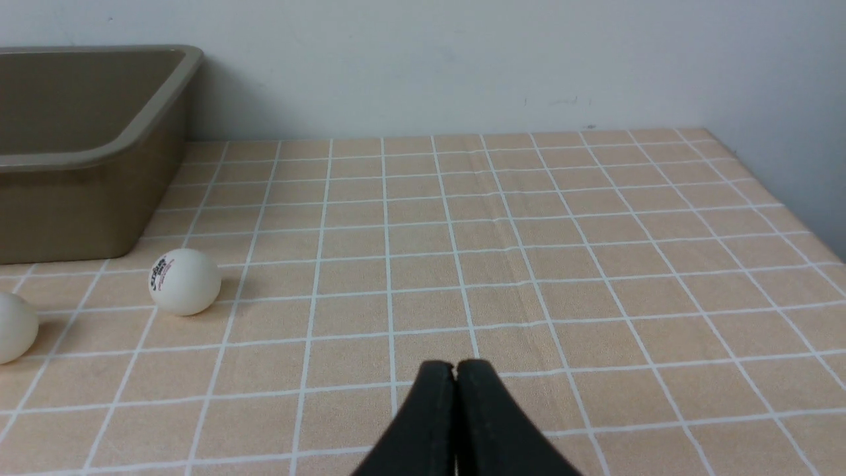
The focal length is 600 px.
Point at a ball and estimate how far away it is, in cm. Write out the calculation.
Location: (183, 281)
Edges: (172, 312), (197, 250)
Size in the image = √((197 − 172)² + (312 − 250)²) = 67 px
Physical size ≈ 3.9 cm
Distance = focal length × physical size ÷ size in the image = 600 × 3.9 ÷ 67 = 34.9 cm
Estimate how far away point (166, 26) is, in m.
0.524
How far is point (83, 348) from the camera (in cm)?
34.6
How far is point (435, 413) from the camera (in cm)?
9.2
